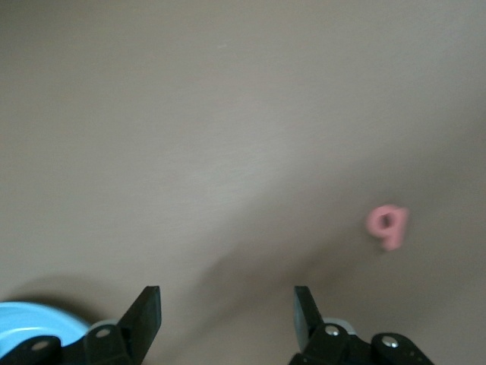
Question: How far across, left or right, is the blue plate at pixel (24, 321) from the jaws (meters)? Answer in JSON. Use signs: + is left.
Answer: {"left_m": 0.170}

Question: How far away along the pointing direction is the blue plate at pixel (24, 321) from the gripper fingertips (meters)? Answer in JSON.
Answer: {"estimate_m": 0.070}

Question: Homework: given the wrist camera view, must the robot's hand move up or down to point directly at the blue plate at pixel (24, 321)? Answer in JSON.
Answer: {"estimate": "down"}

